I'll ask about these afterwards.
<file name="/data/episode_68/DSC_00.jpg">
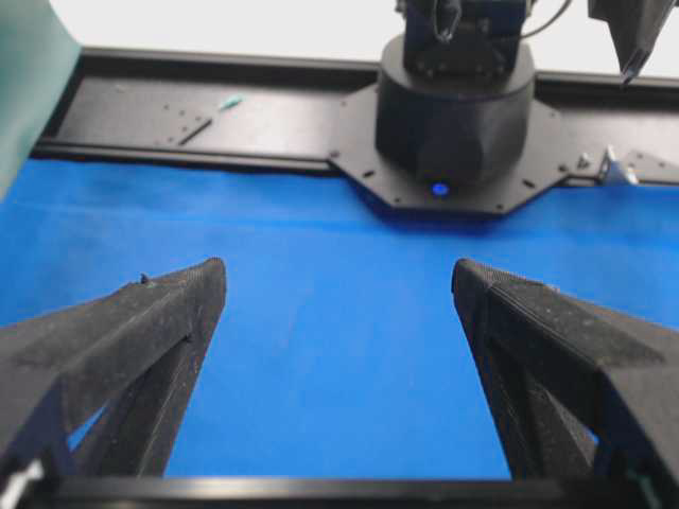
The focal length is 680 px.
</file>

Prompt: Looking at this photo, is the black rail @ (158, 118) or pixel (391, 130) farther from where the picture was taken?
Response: The black rail @ (158, 118).

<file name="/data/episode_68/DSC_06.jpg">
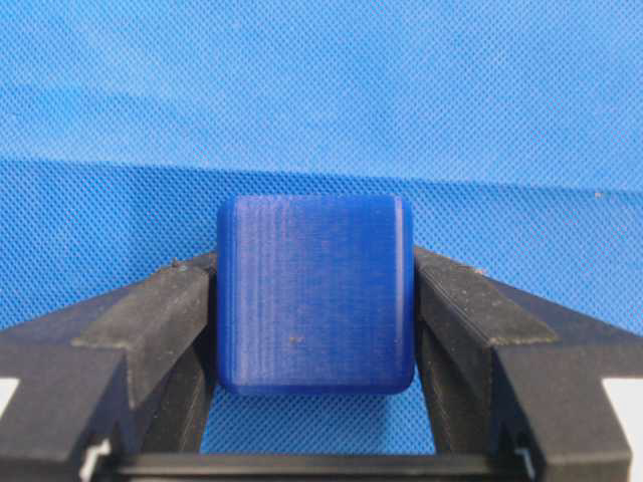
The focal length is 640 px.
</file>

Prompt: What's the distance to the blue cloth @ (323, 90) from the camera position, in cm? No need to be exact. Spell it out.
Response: Seventeen centimetres.

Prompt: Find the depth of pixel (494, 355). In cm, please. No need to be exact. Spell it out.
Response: Ten centimetres.

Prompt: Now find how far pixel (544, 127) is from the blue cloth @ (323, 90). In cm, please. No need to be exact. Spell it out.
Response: Six centimetres.

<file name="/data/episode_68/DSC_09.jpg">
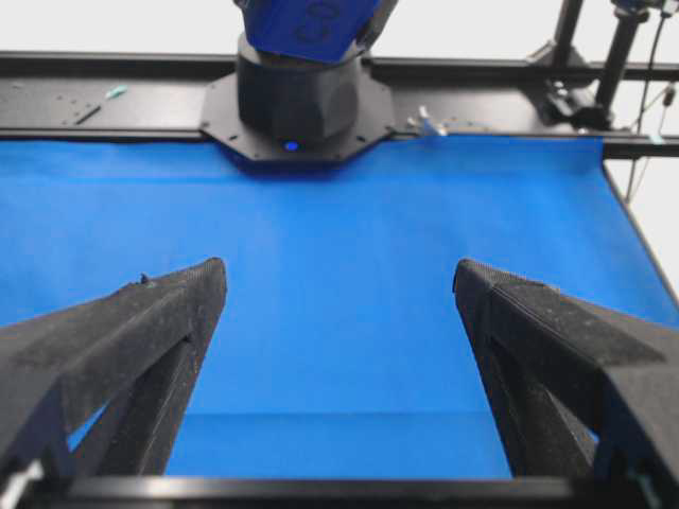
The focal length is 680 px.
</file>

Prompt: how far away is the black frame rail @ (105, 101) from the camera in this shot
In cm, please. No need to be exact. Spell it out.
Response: Seventy-seven centimetres.

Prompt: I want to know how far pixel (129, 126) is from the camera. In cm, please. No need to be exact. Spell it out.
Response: Seventy centimetres.

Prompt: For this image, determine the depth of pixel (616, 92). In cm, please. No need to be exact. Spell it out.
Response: Seventy-eight centimetres.

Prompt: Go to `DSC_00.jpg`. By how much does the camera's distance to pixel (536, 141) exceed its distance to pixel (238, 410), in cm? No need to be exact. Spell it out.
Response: Fifteen centimetres.

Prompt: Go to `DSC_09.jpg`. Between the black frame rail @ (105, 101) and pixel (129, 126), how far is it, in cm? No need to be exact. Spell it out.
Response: Nine centimetres.

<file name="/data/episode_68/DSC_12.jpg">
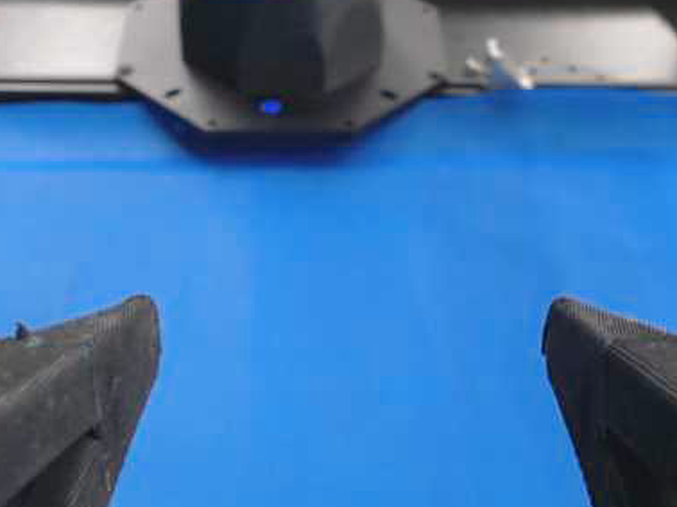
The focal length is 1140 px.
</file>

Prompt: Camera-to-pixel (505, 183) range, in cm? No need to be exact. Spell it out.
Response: Sixty-six centimetres.

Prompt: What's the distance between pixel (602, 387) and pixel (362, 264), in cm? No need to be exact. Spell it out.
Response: Forty-six centimetres.

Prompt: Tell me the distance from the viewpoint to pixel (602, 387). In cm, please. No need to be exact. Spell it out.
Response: Fourteen centimetres.

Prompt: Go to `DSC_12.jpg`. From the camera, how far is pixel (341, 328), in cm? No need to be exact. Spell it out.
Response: Fifty-seven centimetres.

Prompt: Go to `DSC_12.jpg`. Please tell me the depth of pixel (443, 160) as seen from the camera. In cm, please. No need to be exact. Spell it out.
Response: Sixty-seven centimetres.

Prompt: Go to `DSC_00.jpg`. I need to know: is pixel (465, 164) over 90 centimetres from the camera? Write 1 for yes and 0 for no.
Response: 0

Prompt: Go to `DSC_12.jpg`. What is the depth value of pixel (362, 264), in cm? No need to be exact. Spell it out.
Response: Sixty centimetres.

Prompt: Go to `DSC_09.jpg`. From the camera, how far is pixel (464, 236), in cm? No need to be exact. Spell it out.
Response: Sixty-one centimetres.

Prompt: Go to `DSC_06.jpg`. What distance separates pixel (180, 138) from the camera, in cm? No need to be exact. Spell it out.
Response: Seventeen centimetres.

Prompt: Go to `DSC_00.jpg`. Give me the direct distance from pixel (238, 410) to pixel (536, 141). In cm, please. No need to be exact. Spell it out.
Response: Thirty-four centimetres.

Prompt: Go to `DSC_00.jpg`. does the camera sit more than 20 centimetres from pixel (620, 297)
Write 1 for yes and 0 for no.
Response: 1

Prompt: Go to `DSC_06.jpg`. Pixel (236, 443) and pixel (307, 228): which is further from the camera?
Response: Pixel (236, 443).

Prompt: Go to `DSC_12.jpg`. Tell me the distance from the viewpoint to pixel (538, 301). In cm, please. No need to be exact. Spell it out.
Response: Fifty-nine centimetres.

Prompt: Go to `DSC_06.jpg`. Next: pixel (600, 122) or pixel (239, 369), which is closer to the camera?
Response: Pixel (239, 369).

